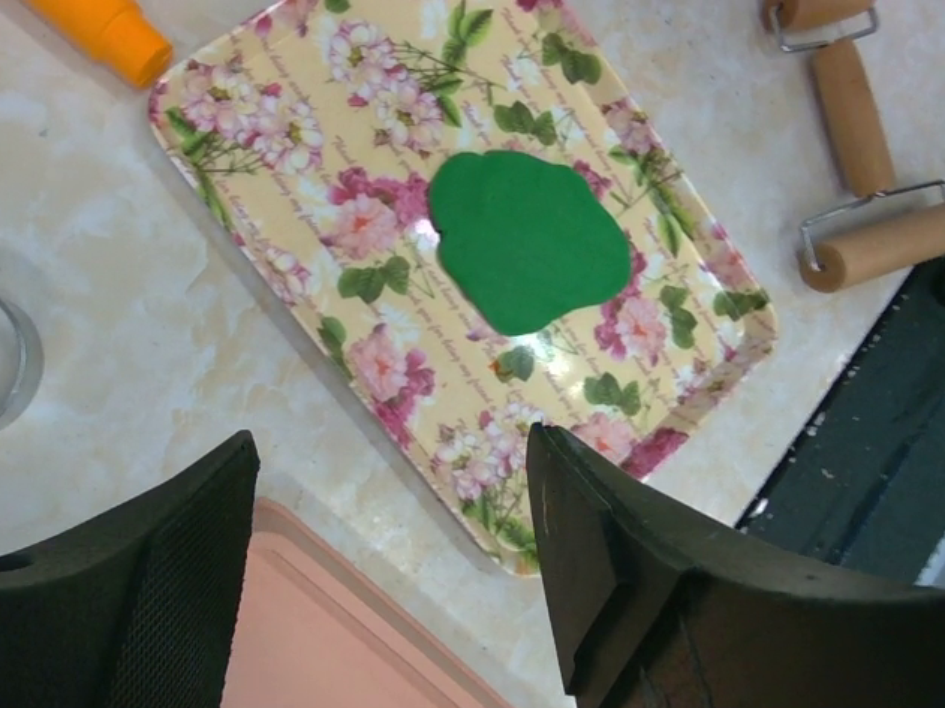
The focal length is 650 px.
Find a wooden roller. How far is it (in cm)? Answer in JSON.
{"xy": [912, 238], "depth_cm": 37.0}
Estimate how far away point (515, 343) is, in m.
0.33
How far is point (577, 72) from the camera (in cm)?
34.9
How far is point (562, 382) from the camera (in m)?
0.34
